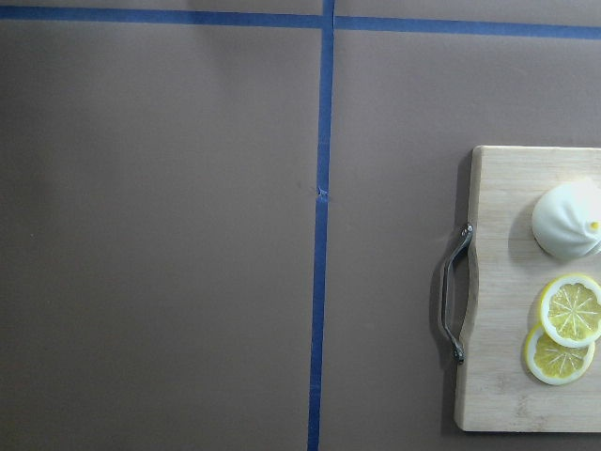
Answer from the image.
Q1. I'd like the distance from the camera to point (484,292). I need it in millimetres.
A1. 357 mm.

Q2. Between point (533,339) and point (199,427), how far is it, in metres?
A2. 0.291 m.

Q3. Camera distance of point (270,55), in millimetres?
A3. 347 mm.

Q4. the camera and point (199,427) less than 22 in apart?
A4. Yes.

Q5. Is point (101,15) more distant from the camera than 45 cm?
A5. No.

